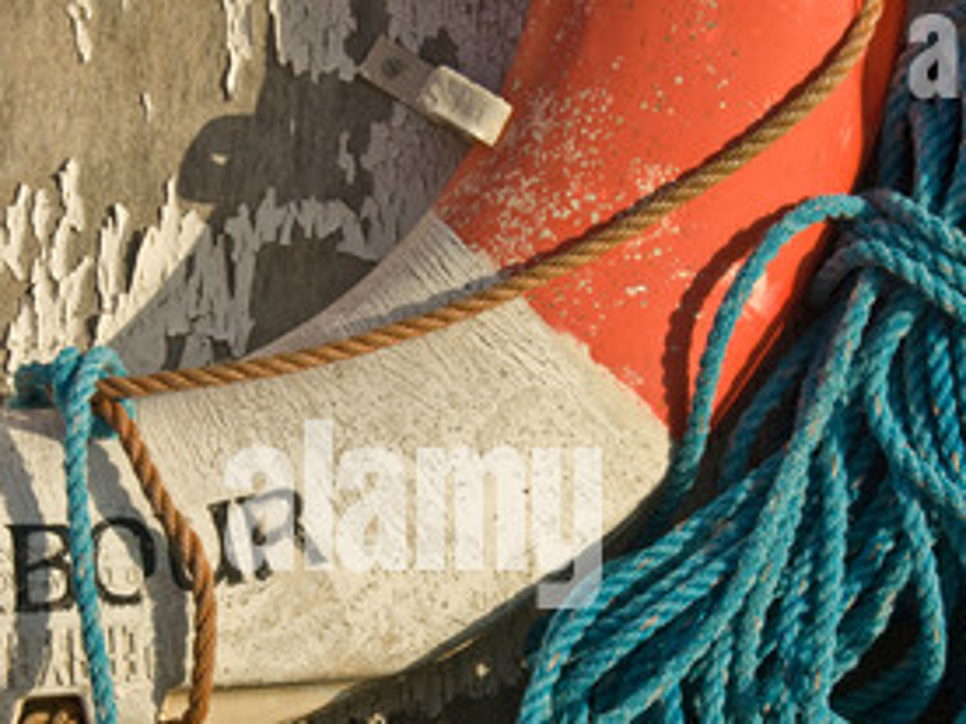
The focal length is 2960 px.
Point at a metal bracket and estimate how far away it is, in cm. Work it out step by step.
Location: (435, 92)
Edges: (369, 57), (505, 127)
Apparent size = sqrt((505 - 369)**2 + (127 - 57)**2) = 153 px
Actual size ~ 6.9 cm
Depth = focal length * actual size / apparent size = 2960 * 6.9 / 153 = 133.5 cm
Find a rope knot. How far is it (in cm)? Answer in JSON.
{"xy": [939, 271], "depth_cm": 127.1}
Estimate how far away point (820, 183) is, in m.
1.299
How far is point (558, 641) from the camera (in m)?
1.278
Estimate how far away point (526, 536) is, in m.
1.284
